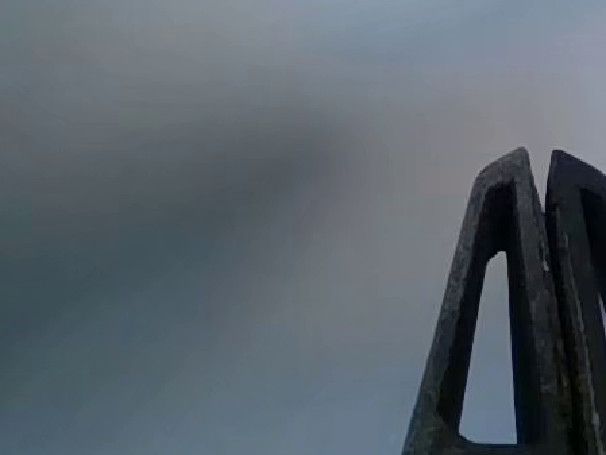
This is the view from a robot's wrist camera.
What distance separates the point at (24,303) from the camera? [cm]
37.2 centimeters

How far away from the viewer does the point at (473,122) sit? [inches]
14.5 inches

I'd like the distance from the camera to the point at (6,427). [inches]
16.3 inches

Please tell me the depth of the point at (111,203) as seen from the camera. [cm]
35.1 centimeters

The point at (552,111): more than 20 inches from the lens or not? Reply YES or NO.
NO

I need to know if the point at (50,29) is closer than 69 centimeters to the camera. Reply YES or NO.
YES

